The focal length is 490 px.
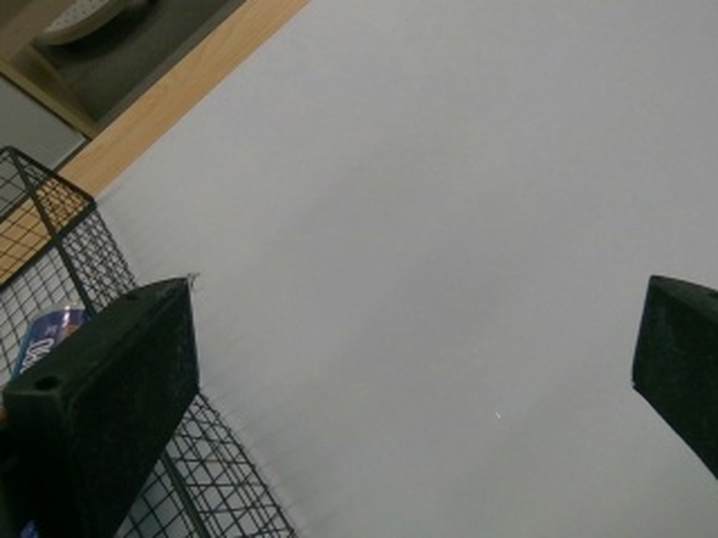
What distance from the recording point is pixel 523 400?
0.23 metres

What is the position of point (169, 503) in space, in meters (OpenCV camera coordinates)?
(-0.107, 0.133, 0.274)

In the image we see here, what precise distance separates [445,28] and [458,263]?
180mm

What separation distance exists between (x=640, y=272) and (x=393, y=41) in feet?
0.76

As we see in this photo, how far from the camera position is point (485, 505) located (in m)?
0.22

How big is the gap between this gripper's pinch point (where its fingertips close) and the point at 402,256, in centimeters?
17.3

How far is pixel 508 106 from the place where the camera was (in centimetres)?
29.9

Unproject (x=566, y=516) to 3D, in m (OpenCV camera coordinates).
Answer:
(0.091, 0.108, 0.211)

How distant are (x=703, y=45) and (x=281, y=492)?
339 millimetres

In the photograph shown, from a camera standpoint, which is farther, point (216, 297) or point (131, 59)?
point (131, 59)

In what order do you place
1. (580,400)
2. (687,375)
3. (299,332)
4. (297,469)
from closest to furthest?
1. (687,375)
2. (580,400)
3. (297,469)
4. (299,332)

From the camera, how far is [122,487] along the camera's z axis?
70 mm

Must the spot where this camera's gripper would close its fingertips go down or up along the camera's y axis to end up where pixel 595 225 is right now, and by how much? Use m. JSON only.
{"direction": "up", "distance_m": 0.031}

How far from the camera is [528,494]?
0.717 ft

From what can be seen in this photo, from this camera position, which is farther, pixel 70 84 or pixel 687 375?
pixel 70 84

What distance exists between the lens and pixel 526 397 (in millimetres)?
234

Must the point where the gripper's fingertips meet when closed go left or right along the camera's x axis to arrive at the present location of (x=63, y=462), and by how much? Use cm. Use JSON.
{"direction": "left", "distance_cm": 4.6}

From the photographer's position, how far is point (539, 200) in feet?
0.88

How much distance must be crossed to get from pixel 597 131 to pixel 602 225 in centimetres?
5.9

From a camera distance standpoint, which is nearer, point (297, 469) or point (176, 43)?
point (297, 469)

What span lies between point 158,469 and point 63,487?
0.25m

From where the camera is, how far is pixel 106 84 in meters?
1.44

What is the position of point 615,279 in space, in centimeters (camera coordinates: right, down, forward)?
(12.8, 0.5, 24.1)

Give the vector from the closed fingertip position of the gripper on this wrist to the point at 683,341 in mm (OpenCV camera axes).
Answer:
(46, 5, -30)

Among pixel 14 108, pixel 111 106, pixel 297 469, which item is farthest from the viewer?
pixel 111 106

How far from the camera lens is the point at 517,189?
0.28 m

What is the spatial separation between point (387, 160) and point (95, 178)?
0.878ft
